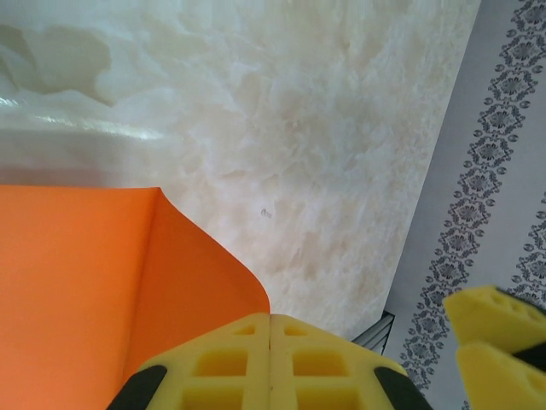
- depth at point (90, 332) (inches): 6.4
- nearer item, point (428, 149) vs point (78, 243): point (78, 243)
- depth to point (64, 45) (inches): 5.0
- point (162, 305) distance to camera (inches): 6.2
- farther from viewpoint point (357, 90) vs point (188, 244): point (357, 90)
